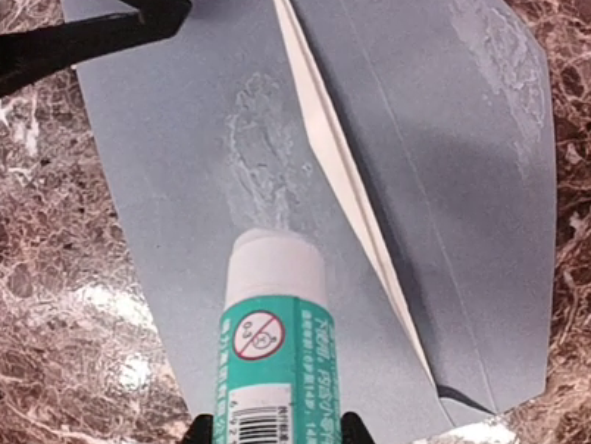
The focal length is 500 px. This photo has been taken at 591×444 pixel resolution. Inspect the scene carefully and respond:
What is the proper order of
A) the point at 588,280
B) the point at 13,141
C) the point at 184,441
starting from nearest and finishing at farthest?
the point at 184,441 < the point at 588,280 < the point at 13,141

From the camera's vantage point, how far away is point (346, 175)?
0.550 feet

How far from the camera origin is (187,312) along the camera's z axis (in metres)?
0.186

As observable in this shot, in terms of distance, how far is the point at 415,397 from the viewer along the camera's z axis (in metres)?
0.166

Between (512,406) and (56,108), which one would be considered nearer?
(512,406)

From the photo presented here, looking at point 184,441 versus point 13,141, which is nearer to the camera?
point 184,441

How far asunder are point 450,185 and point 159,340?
123mm

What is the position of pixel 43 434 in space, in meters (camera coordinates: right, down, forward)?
(-0.121, 0.106, 0.211)

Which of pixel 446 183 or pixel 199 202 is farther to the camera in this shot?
pixel 199 202

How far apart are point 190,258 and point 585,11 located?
0.170 m

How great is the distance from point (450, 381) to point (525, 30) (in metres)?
0.123

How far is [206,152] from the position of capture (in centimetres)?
17.9

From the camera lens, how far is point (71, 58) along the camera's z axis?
132 millimetres

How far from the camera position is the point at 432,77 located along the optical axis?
0.160 meters

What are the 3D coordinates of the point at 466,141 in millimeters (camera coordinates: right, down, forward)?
(57, -26, 159)

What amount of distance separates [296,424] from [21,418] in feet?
0.677

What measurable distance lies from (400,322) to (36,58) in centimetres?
14.1

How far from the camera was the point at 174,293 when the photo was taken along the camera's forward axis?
18.7cm

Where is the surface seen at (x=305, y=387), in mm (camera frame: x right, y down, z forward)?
(2, 26, 78)

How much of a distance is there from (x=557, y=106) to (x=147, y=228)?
155 millimetres

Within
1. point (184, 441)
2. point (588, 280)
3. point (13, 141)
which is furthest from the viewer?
point (13, 141)

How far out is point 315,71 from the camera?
0.550 feet

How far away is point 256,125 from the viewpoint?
174 mm
